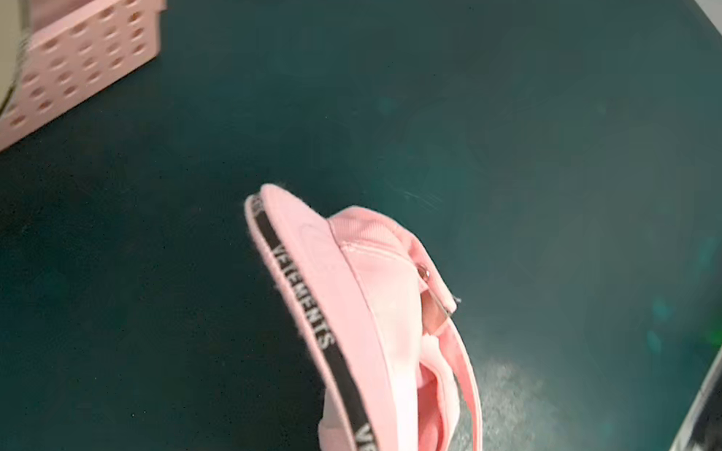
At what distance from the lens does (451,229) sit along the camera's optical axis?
36.1 centimetres

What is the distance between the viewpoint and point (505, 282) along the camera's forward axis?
14.36 inches

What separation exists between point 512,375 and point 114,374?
0.844 feet

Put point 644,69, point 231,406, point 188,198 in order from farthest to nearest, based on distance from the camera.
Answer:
point 644,69, point 188,198, point 231,406

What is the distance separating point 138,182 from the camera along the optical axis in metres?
0.304

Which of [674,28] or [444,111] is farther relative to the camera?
[674,28]

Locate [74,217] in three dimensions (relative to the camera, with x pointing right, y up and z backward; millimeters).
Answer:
(-162, 4, -289)

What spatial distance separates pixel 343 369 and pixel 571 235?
13.90 inches

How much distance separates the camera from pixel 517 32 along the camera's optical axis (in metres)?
0.426

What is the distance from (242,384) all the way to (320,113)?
0.579ft

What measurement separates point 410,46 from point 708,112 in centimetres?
32.7

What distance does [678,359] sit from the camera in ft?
1.310

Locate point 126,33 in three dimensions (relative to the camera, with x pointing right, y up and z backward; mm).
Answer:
(-127, 98, -280)

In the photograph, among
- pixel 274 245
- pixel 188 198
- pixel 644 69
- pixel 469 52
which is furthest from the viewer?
pixel 644 69

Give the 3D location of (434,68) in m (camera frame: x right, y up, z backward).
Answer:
(0.059, 0.116, -0.389)

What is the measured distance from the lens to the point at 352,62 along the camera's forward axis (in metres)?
0.368

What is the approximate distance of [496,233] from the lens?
1.219 ft

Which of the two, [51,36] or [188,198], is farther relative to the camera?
[188,198]

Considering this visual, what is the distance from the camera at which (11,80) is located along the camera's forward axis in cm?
19.8

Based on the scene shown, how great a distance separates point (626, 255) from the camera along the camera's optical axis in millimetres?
406

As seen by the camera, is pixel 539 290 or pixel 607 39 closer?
pixel 539 290

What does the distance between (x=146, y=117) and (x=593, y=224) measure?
34.6 centimetres

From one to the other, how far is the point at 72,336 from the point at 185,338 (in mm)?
57
